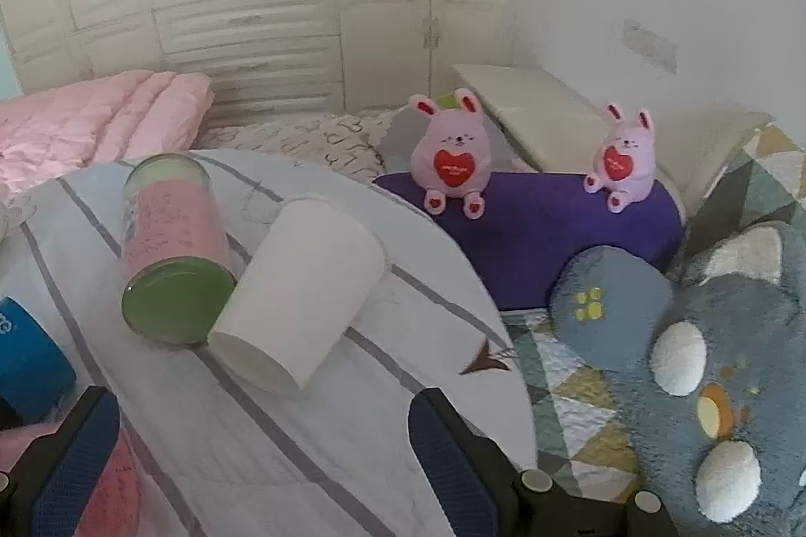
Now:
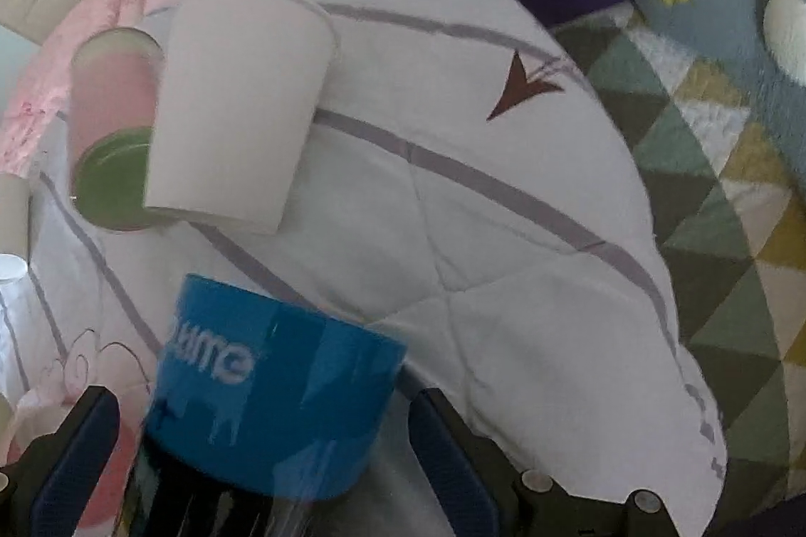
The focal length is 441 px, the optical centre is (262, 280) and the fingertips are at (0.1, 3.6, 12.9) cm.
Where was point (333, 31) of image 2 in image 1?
[384, 274]
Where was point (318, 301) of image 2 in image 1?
[315, 457]
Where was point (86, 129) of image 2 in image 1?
[162, 239]
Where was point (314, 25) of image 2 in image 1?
[381, 267]
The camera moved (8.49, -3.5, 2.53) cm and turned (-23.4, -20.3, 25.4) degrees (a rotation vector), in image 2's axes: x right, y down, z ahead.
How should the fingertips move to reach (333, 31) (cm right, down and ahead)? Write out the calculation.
Match in image 1: (384, 274)
Lens distortion: significant, but it mostly cancels in the depth
Corrected for the turn = (384, 274) rotated by (23.4, 20.3, -25.4) degrees = (540, -51)
Parallax in x = 540 - 333 = 207 px
Pixels from centre = 540 - 262 = 278 px
Depth = (focal length × move right - pixels from centre × move ahead) / parallax = (441 × 8.49 - 278 × 2.53) / 207 = (3744.09 - 703.34) / 207 = 3040.75 / 207 = 14.7 cm
Right of the camera ≈ 2.7 cm
Down from the camera ≈ -9.5 cm
Offset = (right, down, depth) - fingertips = (2.7, -9.5, 14.7) - (0.1, 3.6, 12.9) = (2.6, -13.1, 1.8) cm
Between the fingers? no
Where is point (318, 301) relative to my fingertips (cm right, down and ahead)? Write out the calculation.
Match in image 1: (315, 457)
Lens distortion: small
Corrected for the turn = (315, 457) rotated by (23.4, 20.3, -25.4) degrees = (514, 204)
Parallax in x = 514 - 318 = 196 px
Pixels from centre = 514 - 262 = 252 px
Depth = (focal length × move right - pixels from centre × move ahead) / parallax = (441 × 8.49 - 252 × 2.53) / 196 = (3744.09 - 637.56) / 196 = 3106.53 / 196 = 15.8 cm
Right of the camera = (x - centre x) × depth / focal length = (318 - 262) × 15.8 / 441 = 2.0 cm
Down from the camera = (y - centre y) × depth / focal length = (301 - 280) × 15.8 / 441 = 0.8 cm
Offset = (right, down, depth) - fingertips = (2.0, 0.8, 15.8) - (0.1, 3.6, 12.9) = (1.9, -2.8, 2.9) cm
Between the fingers? no
